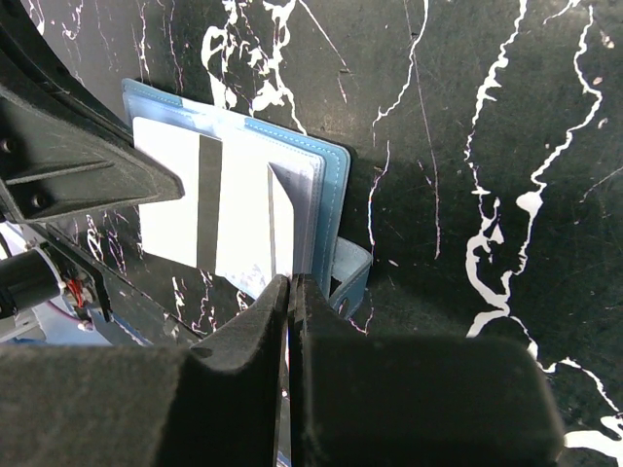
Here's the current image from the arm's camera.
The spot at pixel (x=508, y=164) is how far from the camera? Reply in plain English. Approximately 0.118 m.
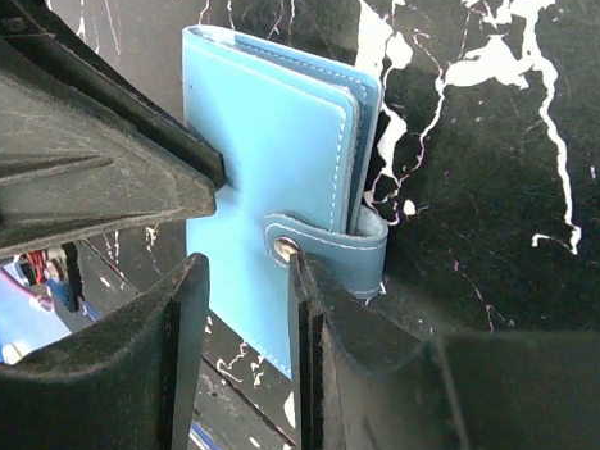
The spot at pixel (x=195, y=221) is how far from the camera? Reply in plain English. Approximately 0.194 m.
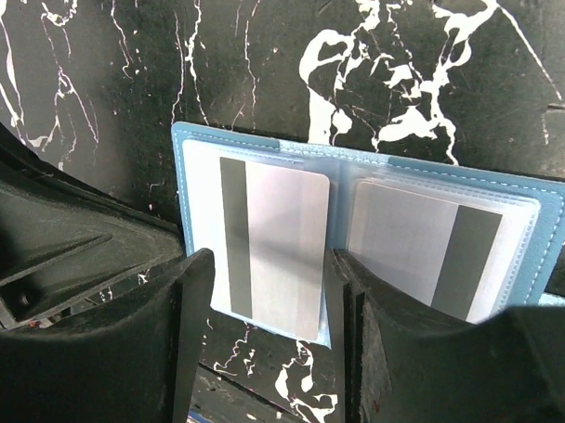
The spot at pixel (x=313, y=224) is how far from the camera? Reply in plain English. Approximately 0.149 m.
